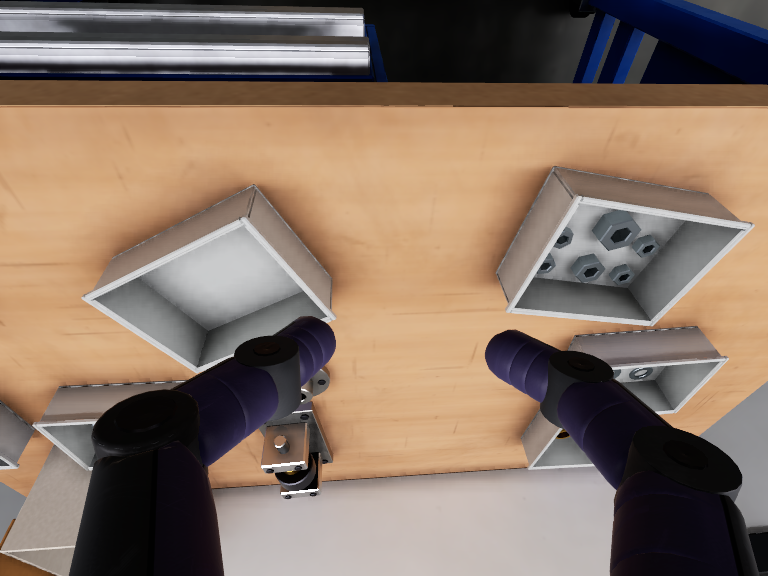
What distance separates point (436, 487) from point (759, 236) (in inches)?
23.38

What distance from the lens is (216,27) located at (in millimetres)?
446

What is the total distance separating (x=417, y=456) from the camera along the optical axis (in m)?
0.69

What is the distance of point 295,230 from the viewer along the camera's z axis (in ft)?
1.14

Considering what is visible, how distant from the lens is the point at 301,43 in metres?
0.36

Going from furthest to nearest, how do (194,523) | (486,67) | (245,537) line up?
(486,67) → (245,537) → (194,523)

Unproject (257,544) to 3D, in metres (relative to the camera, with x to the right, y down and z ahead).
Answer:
(-0.205, 0.415, 0.663)

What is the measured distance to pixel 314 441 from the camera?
59.5cm

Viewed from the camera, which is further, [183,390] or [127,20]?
[127,20]

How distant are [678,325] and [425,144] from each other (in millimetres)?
397

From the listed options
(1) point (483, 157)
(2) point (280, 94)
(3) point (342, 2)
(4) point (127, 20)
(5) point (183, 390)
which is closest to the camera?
(5) point (183, 390)

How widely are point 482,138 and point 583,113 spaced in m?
0.07

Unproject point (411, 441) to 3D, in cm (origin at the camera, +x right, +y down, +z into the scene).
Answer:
(4.4, 24.4, 65.2)

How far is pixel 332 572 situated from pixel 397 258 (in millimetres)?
547

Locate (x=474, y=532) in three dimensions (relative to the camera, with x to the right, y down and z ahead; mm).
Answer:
(151, 409, 685)

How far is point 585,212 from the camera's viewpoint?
354 millimetres

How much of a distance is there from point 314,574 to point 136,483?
70.7 cm

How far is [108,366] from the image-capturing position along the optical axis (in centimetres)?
45.8

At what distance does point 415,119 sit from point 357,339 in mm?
250

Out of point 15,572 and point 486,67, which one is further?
point 486,67

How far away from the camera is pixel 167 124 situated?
0.28 m

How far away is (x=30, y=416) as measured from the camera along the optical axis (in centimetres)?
51.7

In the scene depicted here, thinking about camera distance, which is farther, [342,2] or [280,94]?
[342,2]
